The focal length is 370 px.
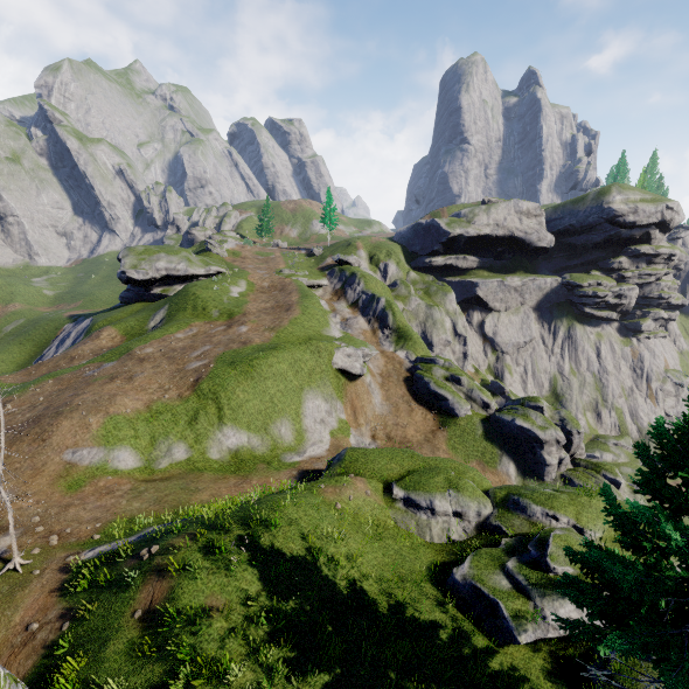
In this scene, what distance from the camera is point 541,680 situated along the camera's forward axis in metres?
12.0

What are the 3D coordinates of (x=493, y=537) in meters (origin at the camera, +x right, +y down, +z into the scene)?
(7.38, 9.57, 18.22)

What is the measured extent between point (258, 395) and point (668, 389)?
234 ft

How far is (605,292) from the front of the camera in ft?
205

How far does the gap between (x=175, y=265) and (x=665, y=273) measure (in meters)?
80.5

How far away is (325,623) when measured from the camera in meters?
12.4

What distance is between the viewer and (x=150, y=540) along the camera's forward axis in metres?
15.1

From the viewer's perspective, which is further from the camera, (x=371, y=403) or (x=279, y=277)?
(x=279, y=277)

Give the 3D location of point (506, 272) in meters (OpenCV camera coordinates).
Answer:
(29.56, -13.09, 68.20)

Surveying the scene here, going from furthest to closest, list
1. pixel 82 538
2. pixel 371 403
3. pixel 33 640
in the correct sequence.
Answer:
pixel 371 403, pixel 82 538, pixel 33 640

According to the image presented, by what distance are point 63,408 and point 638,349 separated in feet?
268

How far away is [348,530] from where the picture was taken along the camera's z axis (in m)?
16.7

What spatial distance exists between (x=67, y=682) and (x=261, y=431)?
17.1 meters

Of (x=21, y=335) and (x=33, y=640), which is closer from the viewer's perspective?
(x=33, y=640)

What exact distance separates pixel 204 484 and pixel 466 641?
52.2ft

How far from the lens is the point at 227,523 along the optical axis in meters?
14.4

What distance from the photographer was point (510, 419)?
31.7m

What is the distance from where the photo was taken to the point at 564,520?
58.3ft

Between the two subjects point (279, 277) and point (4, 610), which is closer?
point (4, 610)

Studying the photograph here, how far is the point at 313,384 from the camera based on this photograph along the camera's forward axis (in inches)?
1233

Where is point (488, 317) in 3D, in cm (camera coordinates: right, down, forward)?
(2499, -473, 6450)

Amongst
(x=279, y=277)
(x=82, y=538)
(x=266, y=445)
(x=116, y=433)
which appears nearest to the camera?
(x=82, y=538)

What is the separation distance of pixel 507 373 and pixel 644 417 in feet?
77.8
